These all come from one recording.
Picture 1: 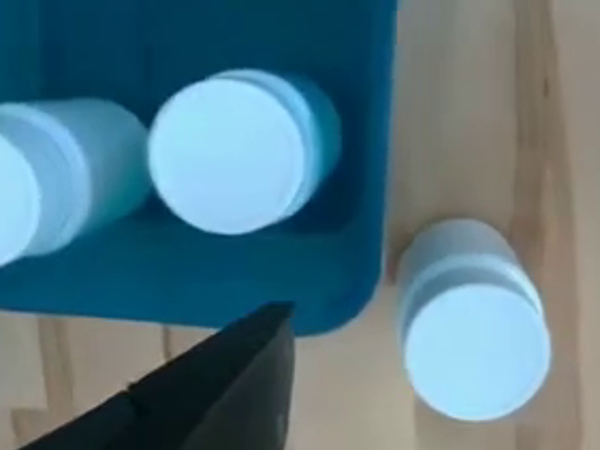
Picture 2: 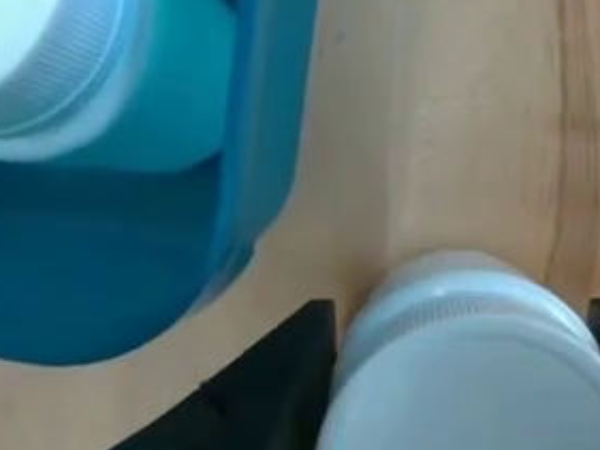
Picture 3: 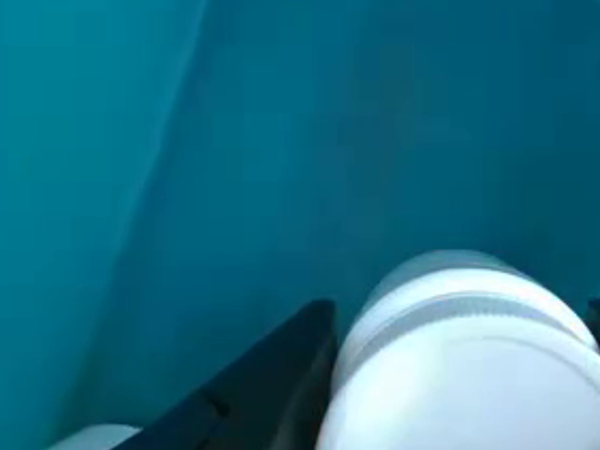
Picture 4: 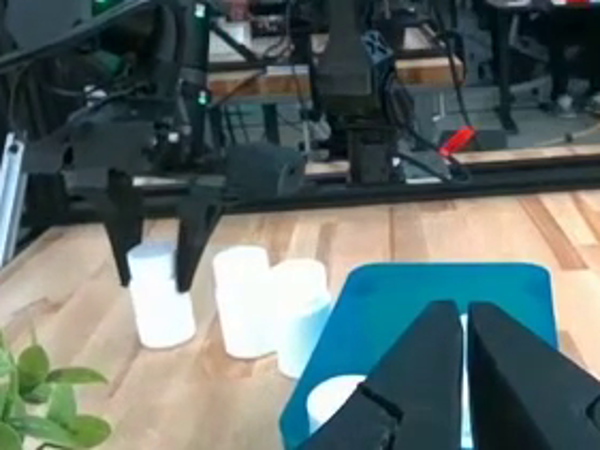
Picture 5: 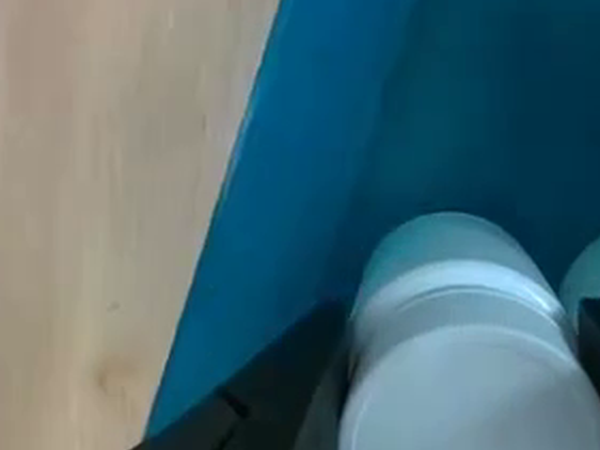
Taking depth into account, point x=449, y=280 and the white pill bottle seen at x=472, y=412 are 2 cm apart.
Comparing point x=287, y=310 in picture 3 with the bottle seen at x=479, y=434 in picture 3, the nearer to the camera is the bottle seen at x=479, y=434 in picture 3.
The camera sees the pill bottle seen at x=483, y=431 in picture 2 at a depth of 7 cm.
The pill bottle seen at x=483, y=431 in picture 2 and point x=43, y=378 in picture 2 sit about 11 cm from each other.
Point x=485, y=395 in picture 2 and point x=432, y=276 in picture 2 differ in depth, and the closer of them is point x=485, y=395 in picture 2.
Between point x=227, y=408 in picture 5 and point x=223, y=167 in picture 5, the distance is 12 cm.
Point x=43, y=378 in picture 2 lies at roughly 15 cm from the camera.
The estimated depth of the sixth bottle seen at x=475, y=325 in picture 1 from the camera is 16 cm.
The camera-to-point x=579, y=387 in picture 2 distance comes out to 7 cm.
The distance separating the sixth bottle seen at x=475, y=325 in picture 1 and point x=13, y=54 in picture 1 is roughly 17 cm.
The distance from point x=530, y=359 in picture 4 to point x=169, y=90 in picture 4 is 43 cm.
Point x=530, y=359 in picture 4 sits 8 cm from the camera.
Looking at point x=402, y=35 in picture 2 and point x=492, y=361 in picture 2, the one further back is point x=402, y=35 in picture 2.
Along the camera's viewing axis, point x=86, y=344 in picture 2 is 9 cm out.
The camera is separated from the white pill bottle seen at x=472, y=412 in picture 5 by 9 cm.
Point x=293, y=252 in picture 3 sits 16 cm from the camera.
